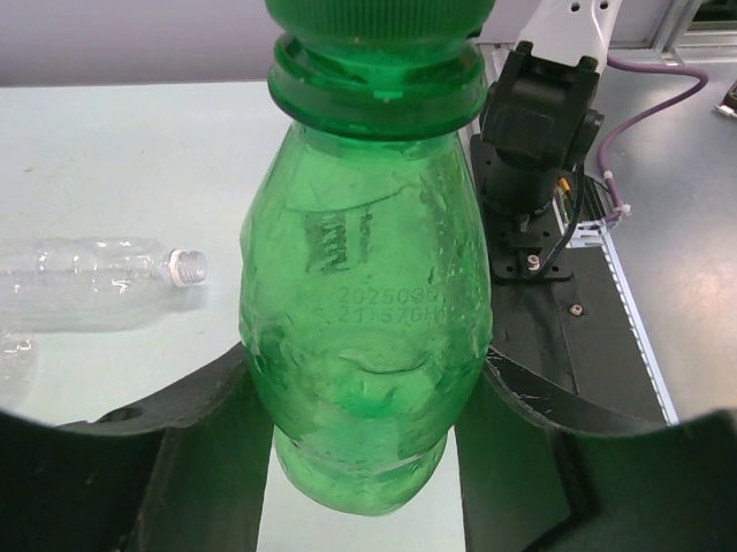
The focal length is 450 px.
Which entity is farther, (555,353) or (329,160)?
(555,353)

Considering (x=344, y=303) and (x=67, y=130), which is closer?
(x=344, y=303)

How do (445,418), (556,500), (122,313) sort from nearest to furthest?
(556,500), (445,418), (122,313)

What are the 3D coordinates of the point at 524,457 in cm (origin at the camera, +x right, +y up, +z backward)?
(2.5, -2.9, -7.3)

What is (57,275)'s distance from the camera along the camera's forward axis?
40.0 centimetres

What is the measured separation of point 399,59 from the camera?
0.063 meters

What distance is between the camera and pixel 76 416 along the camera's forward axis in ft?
1.123

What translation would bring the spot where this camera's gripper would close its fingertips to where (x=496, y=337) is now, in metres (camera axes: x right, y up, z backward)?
(0.103, -0.030, -0.216)

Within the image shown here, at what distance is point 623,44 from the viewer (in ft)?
2.028

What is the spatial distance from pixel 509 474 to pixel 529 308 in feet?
1.037

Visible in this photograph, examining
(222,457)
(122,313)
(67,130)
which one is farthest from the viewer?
(67,130)

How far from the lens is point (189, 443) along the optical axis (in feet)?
0.223

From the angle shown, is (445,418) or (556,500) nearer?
(556,500)

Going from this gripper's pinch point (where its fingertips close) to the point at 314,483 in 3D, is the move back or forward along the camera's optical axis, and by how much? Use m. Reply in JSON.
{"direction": "back", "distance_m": 0.026}

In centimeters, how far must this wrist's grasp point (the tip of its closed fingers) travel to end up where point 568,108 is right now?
26.0

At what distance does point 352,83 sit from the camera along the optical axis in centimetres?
6.7

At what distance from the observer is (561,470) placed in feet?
0.194

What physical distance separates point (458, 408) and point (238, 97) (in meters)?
0.576

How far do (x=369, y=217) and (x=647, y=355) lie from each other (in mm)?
357

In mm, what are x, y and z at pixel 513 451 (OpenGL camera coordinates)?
(25, -30, -79)

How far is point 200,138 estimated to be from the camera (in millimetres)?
532

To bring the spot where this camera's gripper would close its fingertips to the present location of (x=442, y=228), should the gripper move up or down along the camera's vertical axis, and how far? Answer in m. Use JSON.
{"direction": "up", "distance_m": 0.027}

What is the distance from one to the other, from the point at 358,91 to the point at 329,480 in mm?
97

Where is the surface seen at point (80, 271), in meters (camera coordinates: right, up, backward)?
(-0.250, 0.006, -0.382)

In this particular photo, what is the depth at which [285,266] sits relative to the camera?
0.278 ft

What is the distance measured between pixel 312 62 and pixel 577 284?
0.375 metres

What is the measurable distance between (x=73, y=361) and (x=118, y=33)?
0.482 meters
